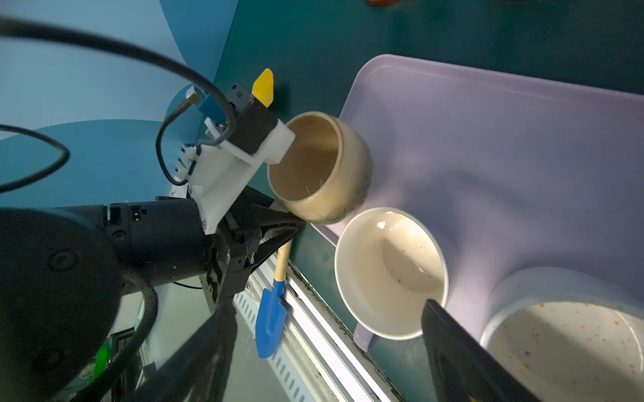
Give the depth of point 573,157 relative to the camera.
6.8 inches
Need the closer of the tray @ 488,138 and point 519,359 to the camera.
point 519,359
Quick one: depth of point 413,92?
10.0 inches
